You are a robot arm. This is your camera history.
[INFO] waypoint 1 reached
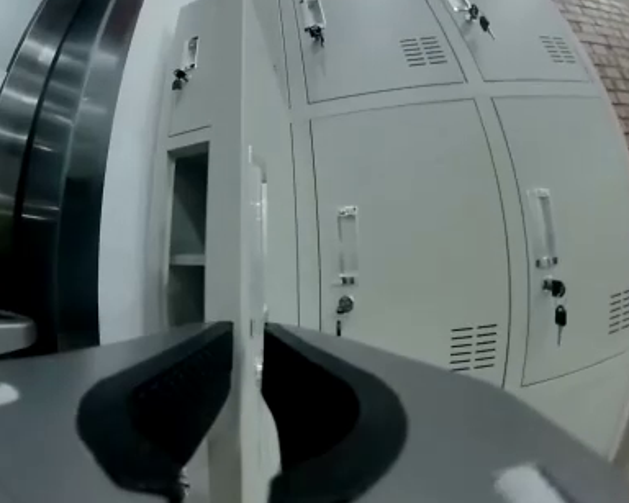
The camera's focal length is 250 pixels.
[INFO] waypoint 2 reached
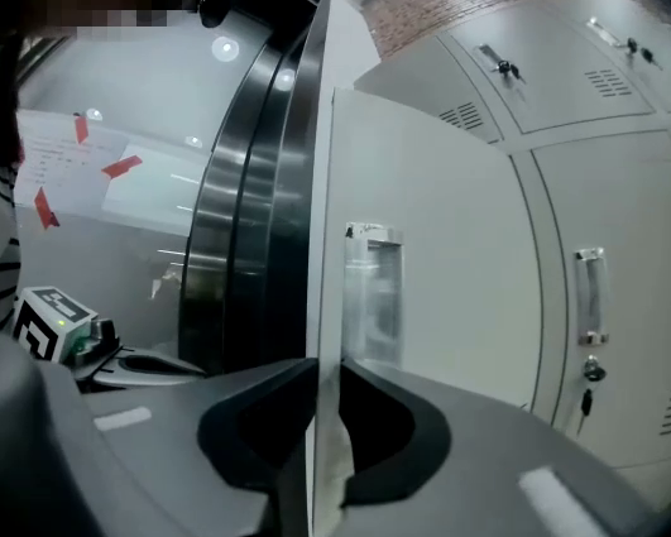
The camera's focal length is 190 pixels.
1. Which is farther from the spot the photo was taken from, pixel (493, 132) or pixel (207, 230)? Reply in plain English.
Pixel (207, 230), by depth.
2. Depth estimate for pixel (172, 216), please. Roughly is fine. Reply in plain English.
I'd estimate 13 in.
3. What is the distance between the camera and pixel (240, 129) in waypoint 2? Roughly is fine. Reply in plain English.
Roughly 17 in from the viewpoint.
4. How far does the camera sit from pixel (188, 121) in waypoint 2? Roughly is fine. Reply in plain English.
Approximately 14 in.
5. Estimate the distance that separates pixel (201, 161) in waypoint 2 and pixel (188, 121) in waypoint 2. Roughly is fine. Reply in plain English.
Roughly 5 in.
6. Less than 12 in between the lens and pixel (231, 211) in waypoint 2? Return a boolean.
False
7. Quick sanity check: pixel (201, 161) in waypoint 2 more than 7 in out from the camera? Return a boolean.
True
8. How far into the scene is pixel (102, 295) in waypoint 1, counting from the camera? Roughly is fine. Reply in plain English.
13 in.
